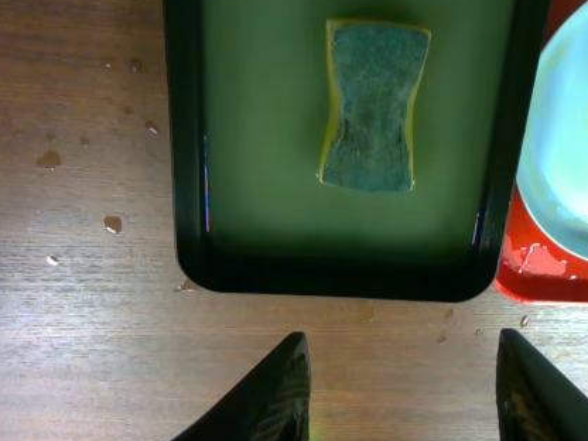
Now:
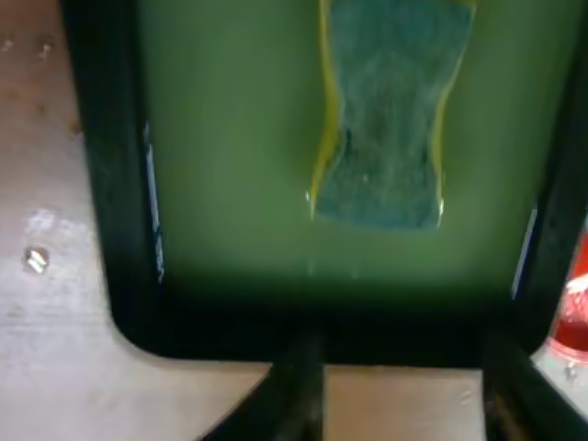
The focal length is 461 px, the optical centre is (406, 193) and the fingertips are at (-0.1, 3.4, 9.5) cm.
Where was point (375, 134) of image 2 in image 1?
[364, 122]
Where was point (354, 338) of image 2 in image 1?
[353, 280]
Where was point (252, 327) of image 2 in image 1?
[275, 272]
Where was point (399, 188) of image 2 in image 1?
[382, 160]
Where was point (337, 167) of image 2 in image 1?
[338, 146]
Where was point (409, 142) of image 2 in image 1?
[388, 127]
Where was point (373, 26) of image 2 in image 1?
[363, 48]
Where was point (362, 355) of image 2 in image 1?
[362, 292]
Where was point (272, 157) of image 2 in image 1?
[291, 144]
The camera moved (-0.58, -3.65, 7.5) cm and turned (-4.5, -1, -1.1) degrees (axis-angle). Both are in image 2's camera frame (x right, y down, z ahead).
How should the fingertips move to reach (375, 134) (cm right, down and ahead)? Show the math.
In image 1: (364, 122)
Lens distortion: small
Corrected for the turn = (364, 122) rotated by (4.5, 1, 1.1) degrees = (373, 84)
Parallax in y = 84 − 134 = -50 px
Pixels from centre = 84 − 193 = -109 px
Depth = (focal length × move down − pixels from centre × move ahead) ÷ parallax = (461 × (-3.65) − (-109) × 7.5) ÷ (-50) = (-1682.65 − (-817.5)) ÷ (-50) = -865.15 ÷ (-50) = 17.3 cm
Right of the camera = (x − centre x) × depth ÷ focal length = (375 − 406) × 17.3 ÷ 461 = -1.2 cm
Down from the camera = (y − centre y) × depth ÷ focal length = (134 − 193) × 17.3 ÷ 461 = -2.2 cm
From the fingertips = (right, down, depth) − fingertips = (-1.2, -2.2, 17.3) − (-0.1, 3.4, 9.5) = (-1.1, -5.6, 7.8) cm
Between the fingers? no
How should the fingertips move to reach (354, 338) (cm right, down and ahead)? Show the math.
In image 1: (353, 280)
Lens distortion: small
Corrected for the turn = (353, 280) rotated by (4.5, 1, 1.1) degrees = (360, 242)
Parallax in y = 242 − 338 = -96 px
Pixels from centre = 242 − 193 = 49 px
Depth = (focal length × move down − pixels from centre × move ahead) ÷ parallax = (461 × (-3.65) − 49 × 7.5) ÷ (-96) = (-1682.65 − 367.5) ÷ (-96) = -2050.15 ÷ (-96) = 21.4 cm
Right of the camera = (x − centre x) × depth ÷ focal length = (354 − 406) × 21.4 ÷ 461 = -2.4 cm
Down from the camera = (y − centre y) × depth ÷ focal length = (338 − 193) × 21.4 ÷ 461 = 6.7 cm
From the fingertips = (right, down, depth) − fingertips = (-2.4, 6.7, 21.4) − (-0.1, 3.4, 9.5) = (-2.3, 3.3, 11.9) cm
Between the fingers? no
